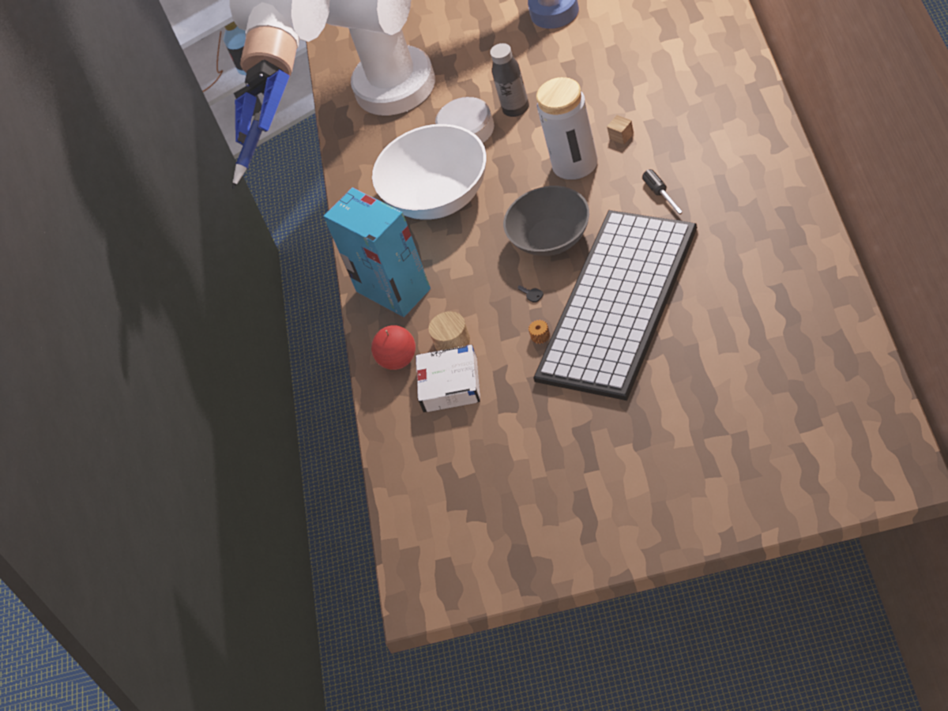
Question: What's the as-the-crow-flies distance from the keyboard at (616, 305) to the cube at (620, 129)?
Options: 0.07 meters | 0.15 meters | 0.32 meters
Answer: 0.32 meters

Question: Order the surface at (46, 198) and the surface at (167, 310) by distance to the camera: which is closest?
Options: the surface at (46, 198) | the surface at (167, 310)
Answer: the surface at (46, 198)

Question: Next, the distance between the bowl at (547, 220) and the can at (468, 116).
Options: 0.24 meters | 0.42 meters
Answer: 0.24 meters

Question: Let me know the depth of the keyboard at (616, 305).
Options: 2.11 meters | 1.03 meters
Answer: 2.11 meters

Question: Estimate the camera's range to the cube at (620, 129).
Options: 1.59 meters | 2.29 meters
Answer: 2.29 meters

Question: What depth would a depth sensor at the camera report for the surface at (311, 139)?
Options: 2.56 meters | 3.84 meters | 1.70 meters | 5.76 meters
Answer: 3.84 meters

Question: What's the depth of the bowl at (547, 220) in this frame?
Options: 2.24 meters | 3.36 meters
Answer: 2.24 meters

